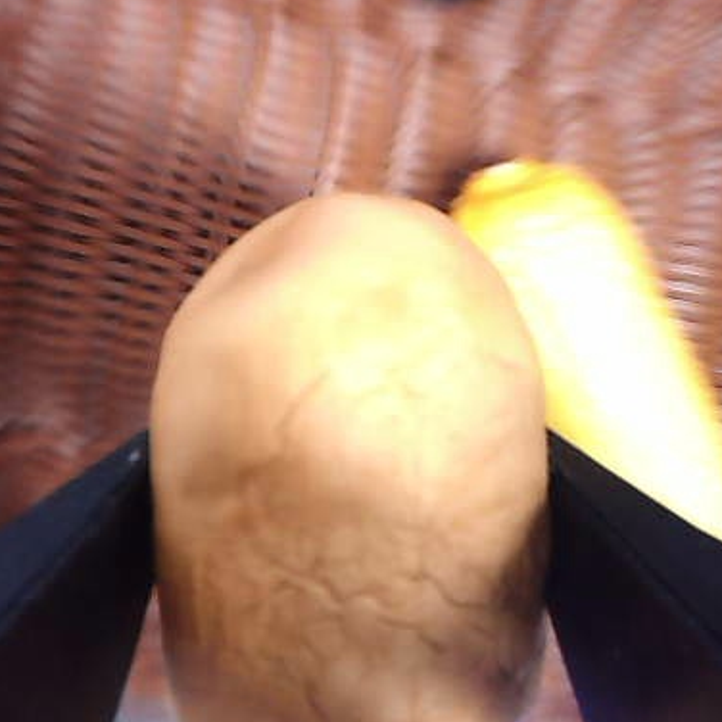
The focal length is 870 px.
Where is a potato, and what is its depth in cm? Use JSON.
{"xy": [350, 488], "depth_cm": 9.1}
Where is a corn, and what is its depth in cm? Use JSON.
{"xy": [611, 354], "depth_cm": 23.5}
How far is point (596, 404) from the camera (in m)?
0.234
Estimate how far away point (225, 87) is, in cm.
23.5
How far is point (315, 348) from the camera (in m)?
0.094
